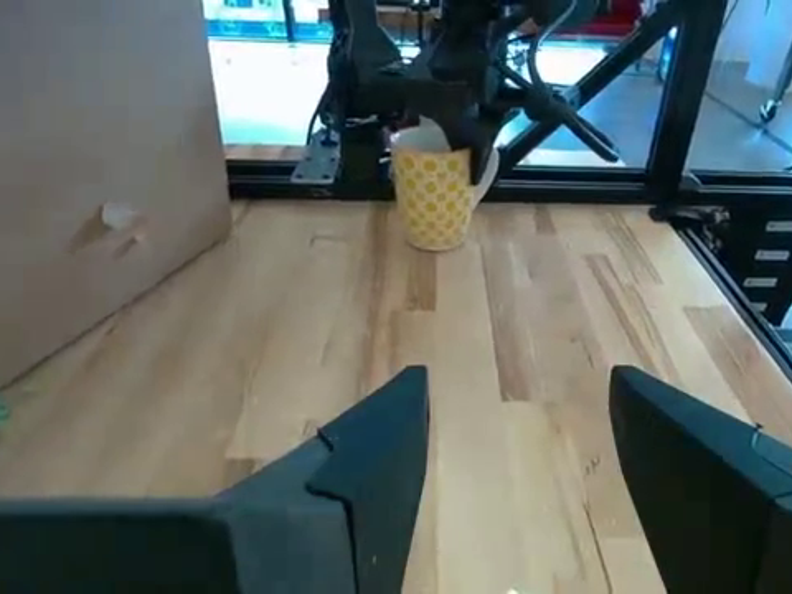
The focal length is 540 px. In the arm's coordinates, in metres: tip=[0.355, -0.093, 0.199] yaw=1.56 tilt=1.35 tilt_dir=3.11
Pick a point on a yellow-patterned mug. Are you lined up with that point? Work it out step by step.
Yellow-patterned mug: at (436, 192)
Going straight down, the gripper lands: below the image
Offset right in the image: about -0.040 m
Offset up in the image: about 0.389 m
Image right, in the arm's axes = (cos(yaw), sin(yaw)) = (cos(1.56), sin(1.56)) = (0.011, 1.000)
Image up, in the arm's axes = (-sin(yaw), cos(yaw)) = (-1.000, 0.011)
Move = offset right * image right + offset up * image up = -0.040 * (0.011, 1.000) + 0.389 * (-1.000, 0.011) = (-0.389, -0.036) m
Target = tip + move = (0.355, -0.093) + (-0.389, -0.036) = (-0.034, -0.129) m
Distance to move = sqrt((-0.389)^2 + (-0.036)^2) = 0.391 m
Lined up (within 0.02 m)? 0.391 >= 0.02, so no
